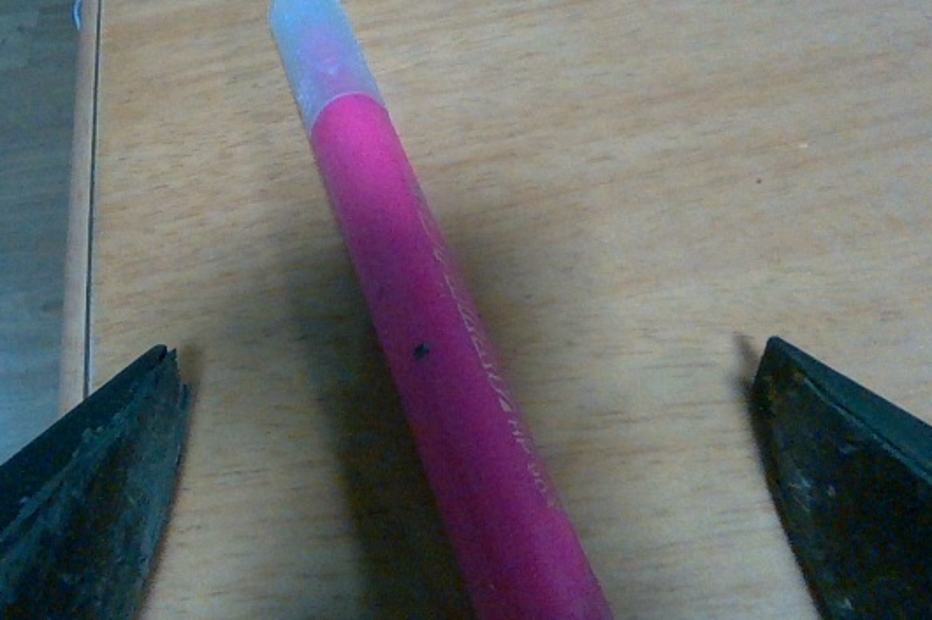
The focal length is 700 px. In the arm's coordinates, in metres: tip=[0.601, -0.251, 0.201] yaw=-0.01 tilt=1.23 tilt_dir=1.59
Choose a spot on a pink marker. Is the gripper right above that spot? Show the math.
Pink marker: at (537, 594)
Where the gripper would land: (454, 383)
Gap right in the picture ≈ 0.008 m
Gap up in the picture ≈ -0.029 m
Picture right, in the arm's axes = (cos(yaw), sin(yaw)) = (cos(-0.01), sin(-0.01)) = (1.000, -0.010)
Picture up, in the arm's axes = (-sin(yaw), cos(yaw)) = (0.010, 1.000)
Move = gap right × picture right + gap up × picture up = 0.008 × (1.000, -0.010) + (-0.029) × (0.010, 1.000) = (0.008, -0.029) m
Goal = tip + move = (0.601, -0.251) + (0.008, -0.029) = (0.609, -0.280) m
Distance to move = √(0.008² + (-0.029)²) = 0.030 m
Lined up (within 0.02 m)? 0.030 ≥ 0.02, so no
